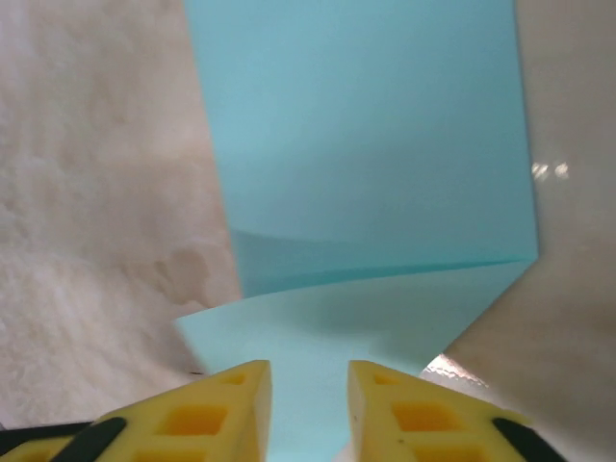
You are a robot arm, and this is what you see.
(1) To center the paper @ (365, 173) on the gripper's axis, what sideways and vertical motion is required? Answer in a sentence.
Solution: The gripper should go 1.5 centimetres right and 4.3 centimetres up.
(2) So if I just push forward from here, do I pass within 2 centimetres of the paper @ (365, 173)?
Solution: Nope
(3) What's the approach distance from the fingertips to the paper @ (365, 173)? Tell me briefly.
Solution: Still 3.0 centimetres.
